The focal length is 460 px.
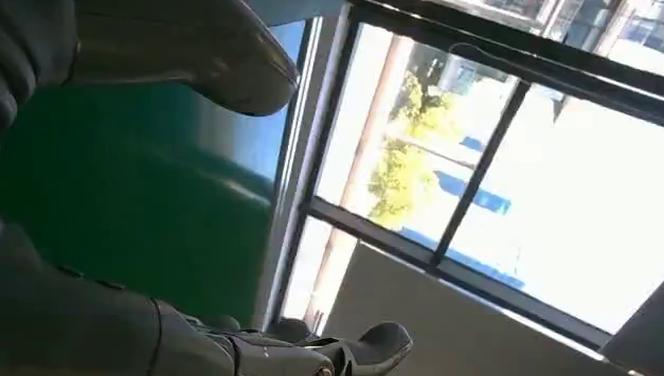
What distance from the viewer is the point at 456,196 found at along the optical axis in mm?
3033

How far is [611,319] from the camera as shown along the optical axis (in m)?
2.88

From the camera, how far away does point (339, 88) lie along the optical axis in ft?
9.99

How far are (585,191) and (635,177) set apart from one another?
24.4 centimetres

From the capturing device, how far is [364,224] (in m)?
3.35

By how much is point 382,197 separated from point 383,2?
1.26 m

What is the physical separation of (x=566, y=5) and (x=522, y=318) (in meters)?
1.81

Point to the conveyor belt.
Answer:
(123,202)

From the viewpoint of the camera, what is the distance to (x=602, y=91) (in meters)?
2.44

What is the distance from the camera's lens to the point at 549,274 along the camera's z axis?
2.95 m

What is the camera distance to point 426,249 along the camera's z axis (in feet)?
10.70

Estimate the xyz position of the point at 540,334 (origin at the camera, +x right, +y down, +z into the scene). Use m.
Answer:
(1.298, 0.917, 2.900)

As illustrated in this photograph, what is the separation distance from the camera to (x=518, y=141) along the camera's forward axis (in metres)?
2.75

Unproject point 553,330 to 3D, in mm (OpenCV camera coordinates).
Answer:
(1377, 897, 2904)

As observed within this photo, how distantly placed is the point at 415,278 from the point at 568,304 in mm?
953
